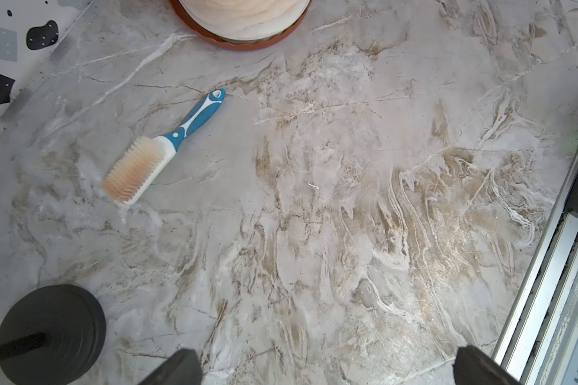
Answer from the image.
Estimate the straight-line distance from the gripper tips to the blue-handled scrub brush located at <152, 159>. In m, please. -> The blue-handled scrub brush located at <152, 159> is 0.340 m away.
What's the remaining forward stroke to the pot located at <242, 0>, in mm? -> Still 331 mm.
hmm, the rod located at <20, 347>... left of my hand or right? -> Hmm, left.
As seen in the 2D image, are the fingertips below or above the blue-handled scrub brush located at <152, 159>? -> In the 2D image, the fingertips are below the blue-handled scrub brush located at <152, 159>.
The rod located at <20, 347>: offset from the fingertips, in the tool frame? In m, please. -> The hand-frame displacement from the fingertips to the rod located at <20, 347> is 0.328 m to the left, 0.158 m down and 0.127 m forward.
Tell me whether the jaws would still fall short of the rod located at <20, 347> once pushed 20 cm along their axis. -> no
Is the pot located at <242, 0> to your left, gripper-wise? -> yes
